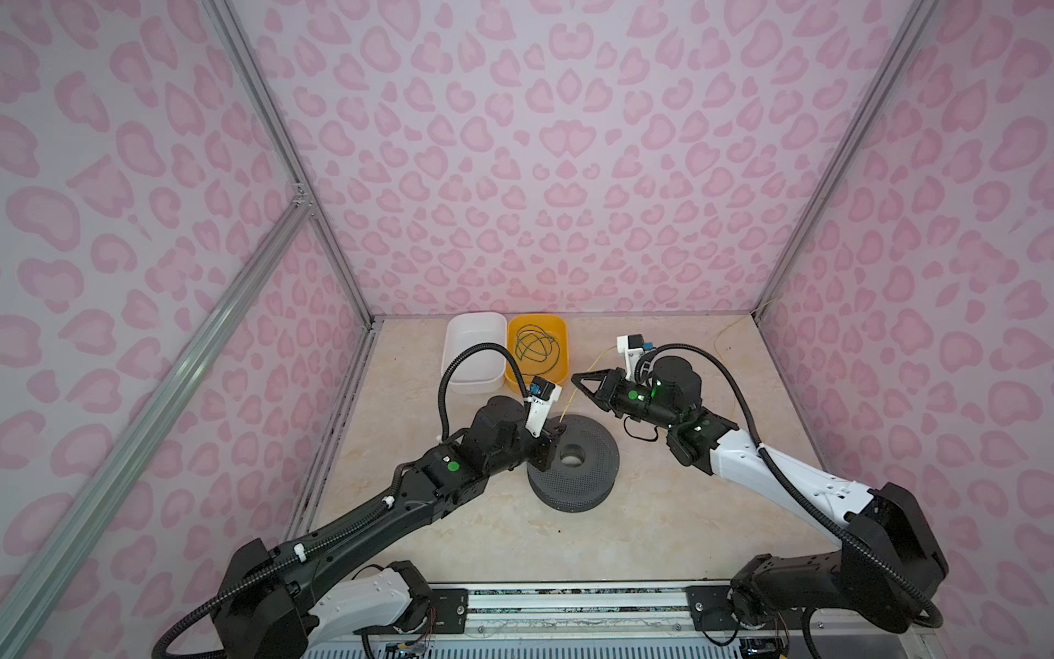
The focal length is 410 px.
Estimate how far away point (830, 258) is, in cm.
97.2
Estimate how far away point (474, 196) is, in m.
0.984
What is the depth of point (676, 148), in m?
0.902
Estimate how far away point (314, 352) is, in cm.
101.9
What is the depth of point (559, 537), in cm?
83.5
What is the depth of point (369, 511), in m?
0.480
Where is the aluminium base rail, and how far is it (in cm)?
(552, 621), 74.1 cm
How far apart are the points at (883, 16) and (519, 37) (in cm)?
64.6
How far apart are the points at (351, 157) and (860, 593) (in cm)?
112.6
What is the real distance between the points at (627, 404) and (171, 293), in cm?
73.6
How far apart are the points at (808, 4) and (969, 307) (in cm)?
58.5
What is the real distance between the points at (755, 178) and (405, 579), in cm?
107.9
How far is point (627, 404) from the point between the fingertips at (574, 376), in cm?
12.4
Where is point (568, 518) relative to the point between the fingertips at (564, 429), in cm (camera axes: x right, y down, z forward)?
1.6, 20.5, 9.9
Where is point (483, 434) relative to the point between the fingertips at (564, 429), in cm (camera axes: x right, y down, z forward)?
-12.1, -3.0, -19.6
